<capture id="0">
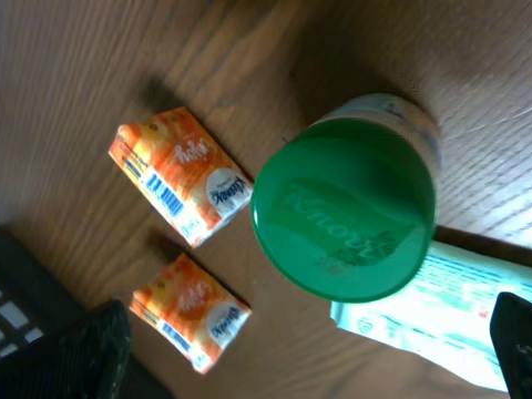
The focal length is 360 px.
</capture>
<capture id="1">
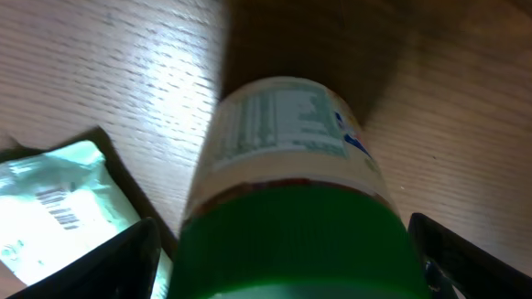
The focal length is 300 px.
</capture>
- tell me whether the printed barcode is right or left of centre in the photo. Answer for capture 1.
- Left.
